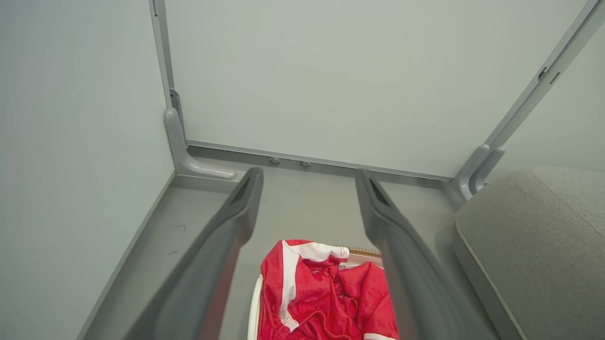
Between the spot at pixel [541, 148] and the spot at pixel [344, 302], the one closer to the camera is the spot at pixel [344, 302].
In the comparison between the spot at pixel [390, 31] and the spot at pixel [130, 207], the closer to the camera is the spot at pixel [130, 207].
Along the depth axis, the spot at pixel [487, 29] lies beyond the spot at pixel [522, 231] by 9 cm.
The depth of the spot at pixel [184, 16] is 49 cm.
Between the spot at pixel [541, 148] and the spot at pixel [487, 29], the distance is 53 cm.
